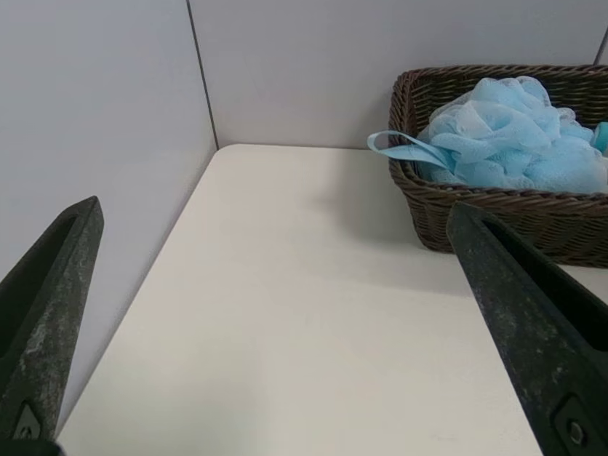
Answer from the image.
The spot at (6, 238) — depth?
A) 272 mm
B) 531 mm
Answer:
A
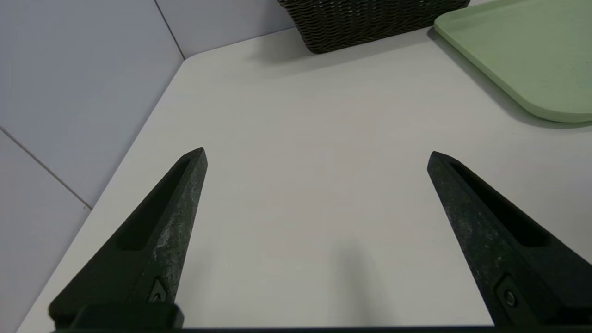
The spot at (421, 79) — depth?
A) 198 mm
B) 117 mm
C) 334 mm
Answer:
C
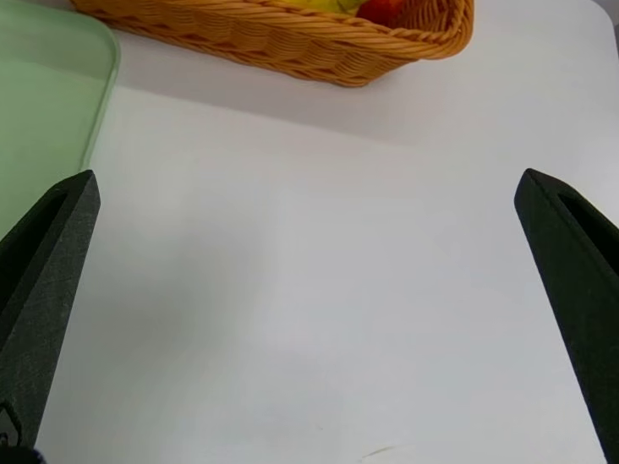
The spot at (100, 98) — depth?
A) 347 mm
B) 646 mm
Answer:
A
